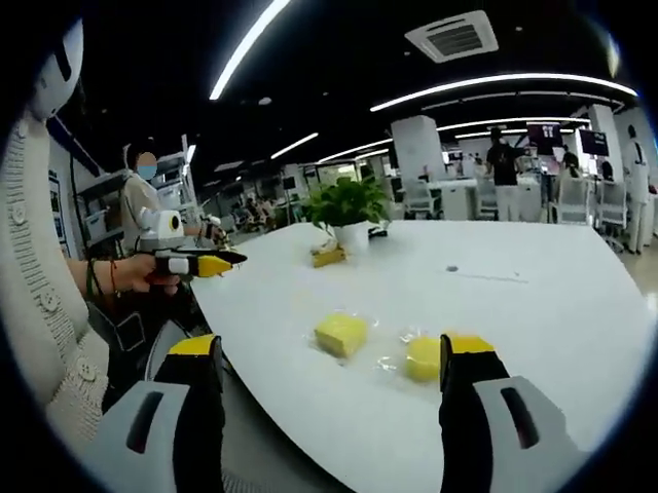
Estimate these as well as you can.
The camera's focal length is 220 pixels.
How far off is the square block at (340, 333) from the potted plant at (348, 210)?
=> 0.508 meters
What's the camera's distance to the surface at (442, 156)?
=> 4.859 meters
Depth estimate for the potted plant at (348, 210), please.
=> 0.797 meters
